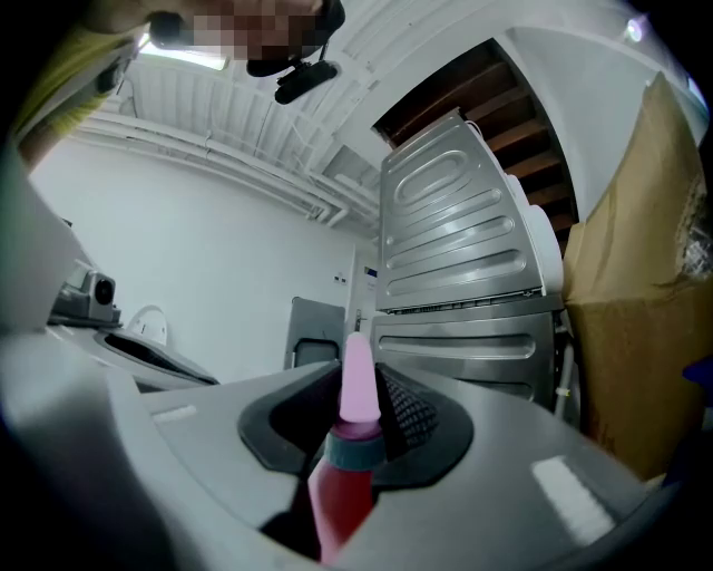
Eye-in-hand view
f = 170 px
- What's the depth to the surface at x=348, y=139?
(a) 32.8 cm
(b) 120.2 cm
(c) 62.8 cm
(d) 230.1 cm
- b
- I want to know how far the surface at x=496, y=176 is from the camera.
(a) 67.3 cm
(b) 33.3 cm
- b
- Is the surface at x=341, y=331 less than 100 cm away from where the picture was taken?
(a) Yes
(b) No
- b
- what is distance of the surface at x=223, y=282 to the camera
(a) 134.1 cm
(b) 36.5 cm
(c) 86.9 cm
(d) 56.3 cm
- a
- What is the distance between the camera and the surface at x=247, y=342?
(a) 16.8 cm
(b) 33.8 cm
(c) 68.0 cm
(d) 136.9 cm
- d
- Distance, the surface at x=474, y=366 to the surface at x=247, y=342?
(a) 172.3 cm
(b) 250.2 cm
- a
